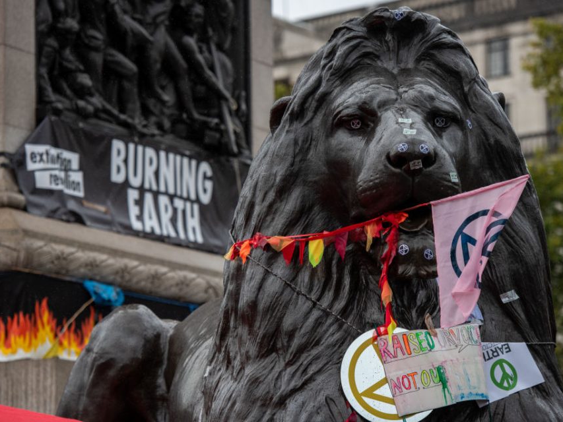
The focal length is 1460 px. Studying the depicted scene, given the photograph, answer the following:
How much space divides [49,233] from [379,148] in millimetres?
5399

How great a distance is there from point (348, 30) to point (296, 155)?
0.53 meters

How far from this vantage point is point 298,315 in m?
5.55

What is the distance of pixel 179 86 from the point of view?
12.3 m

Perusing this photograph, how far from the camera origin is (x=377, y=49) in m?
5.65

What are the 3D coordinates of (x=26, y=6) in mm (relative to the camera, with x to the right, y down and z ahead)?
(-1867, -1502, 10721)

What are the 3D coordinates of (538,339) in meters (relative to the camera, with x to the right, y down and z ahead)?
(0.99, 0.50, 5.64)

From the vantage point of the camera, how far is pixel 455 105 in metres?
5.50

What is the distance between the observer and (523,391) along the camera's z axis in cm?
549

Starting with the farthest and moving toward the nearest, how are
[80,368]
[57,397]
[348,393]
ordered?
[57,397] → [80,368] → [348,393]

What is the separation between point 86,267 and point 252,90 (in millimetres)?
3562

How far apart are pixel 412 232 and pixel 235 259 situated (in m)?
0.81

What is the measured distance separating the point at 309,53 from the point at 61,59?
42.7 meters

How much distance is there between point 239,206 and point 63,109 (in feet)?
17.1

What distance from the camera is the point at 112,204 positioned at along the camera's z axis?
11.2m

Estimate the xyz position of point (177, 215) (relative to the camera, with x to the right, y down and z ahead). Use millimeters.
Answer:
(-850, 35, 11915)

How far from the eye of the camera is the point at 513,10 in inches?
2085

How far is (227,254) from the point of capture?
584 centimetres

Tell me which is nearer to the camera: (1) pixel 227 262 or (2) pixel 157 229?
(1) pixel 227 262

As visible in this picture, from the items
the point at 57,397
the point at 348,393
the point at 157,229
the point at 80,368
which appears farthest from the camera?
the point at 157,229

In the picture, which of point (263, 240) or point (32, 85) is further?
point (32, 85)

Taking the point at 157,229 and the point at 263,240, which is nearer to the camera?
the point at 263,240

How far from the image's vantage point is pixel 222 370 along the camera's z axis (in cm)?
580
